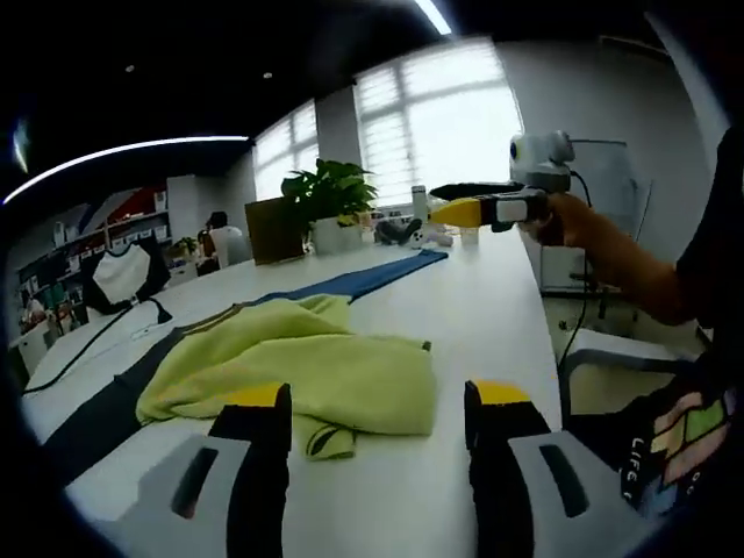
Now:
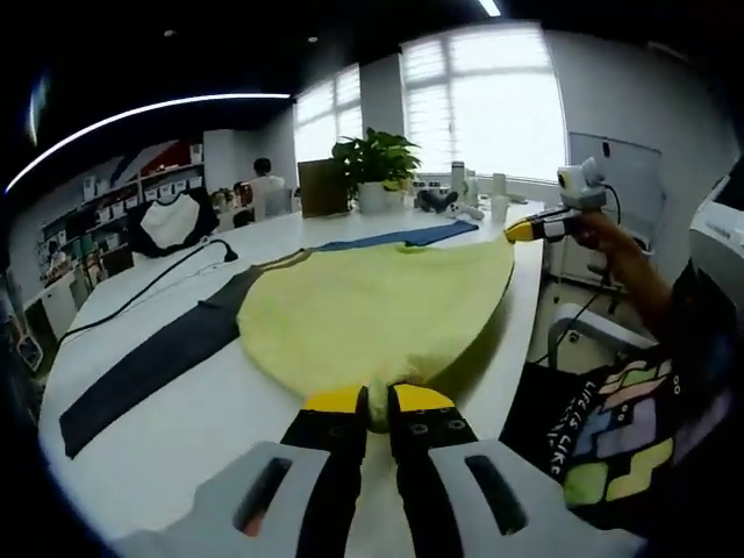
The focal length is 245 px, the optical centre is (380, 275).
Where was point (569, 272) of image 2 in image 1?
[550, 285]
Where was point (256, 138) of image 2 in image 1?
[218, 185]
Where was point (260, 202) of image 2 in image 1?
[223, 251]
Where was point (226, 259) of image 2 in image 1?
[159, 320]
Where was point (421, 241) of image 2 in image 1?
[375, 281]
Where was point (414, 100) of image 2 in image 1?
[370, 132]
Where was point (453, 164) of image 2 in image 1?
[414, 189]
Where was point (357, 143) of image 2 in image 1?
[305, 176]
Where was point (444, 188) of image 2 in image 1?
[406, 217]
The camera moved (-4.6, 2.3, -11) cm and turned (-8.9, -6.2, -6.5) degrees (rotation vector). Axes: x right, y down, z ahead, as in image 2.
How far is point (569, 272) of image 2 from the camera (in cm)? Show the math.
Same point in image 1: (550, 285)
Lens distortion: too large to triangulate
Depth by eye ~ 170.9 cm
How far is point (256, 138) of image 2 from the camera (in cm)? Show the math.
Same point in image 1: (218, 185)
Lens distortion: too large to triangulate
Depth by eye ~ 436.9 cm
